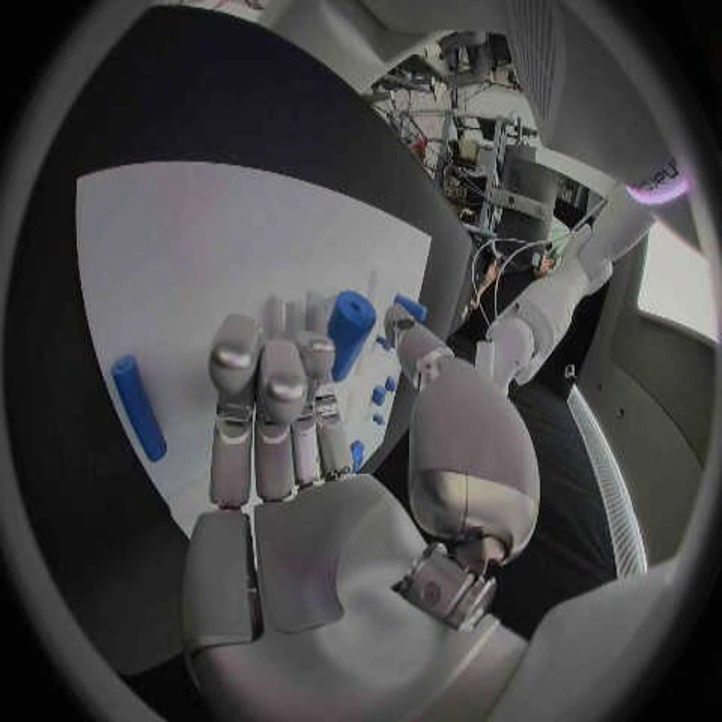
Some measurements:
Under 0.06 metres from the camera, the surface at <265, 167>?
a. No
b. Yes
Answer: a
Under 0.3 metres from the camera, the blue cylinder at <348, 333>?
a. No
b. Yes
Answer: b
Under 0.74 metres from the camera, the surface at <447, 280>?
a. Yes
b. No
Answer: a
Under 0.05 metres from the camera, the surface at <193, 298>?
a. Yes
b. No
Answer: b
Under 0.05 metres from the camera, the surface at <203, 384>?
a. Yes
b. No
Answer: b
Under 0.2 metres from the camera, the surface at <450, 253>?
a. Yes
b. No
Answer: b
